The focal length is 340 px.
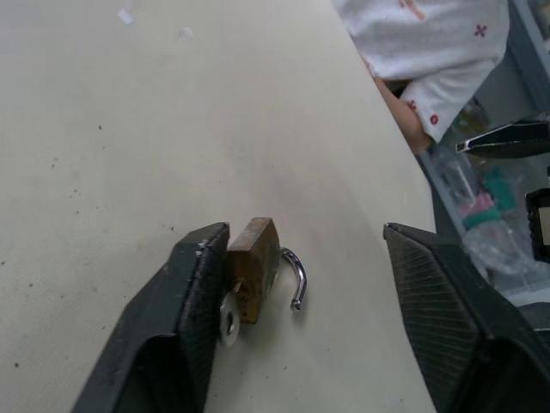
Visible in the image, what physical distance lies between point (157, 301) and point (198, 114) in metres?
0.09

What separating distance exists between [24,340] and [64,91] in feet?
0.22

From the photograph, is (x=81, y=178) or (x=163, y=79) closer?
(x=81, y=178)

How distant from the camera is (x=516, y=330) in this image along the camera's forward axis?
58 millimetres

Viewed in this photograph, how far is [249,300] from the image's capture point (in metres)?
0.10

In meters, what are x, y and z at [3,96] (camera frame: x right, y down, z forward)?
(-0.068, -0.028, 0.083)

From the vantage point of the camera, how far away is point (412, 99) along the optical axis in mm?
750

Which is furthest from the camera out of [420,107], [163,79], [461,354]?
[420,107]

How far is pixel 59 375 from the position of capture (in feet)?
0.23

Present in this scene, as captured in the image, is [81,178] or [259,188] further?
[259,188]

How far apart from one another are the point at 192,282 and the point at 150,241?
0.03 metres

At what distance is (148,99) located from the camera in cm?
11.8

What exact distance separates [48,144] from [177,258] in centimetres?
4.7

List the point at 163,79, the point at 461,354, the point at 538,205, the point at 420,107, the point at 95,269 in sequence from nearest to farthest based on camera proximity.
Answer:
the point at 461,354, the point at 95,269, the point at 163,79, the point at 538,205, the point at 420,107

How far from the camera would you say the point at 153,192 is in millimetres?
104

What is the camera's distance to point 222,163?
0.438ft

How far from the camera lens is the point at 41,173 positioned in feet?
0.27

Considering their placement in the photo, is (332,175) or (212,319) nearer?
(212,319)

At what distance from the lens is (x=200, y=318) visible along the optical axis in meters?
0.07

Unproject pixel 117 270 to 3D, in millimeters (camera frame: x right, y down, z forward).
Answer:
(-40, 16, 86)

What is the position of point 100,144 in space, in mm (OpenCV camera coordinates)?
(-51, -18, 98)

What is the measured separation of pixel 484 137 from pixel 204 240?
16.7 centimetres
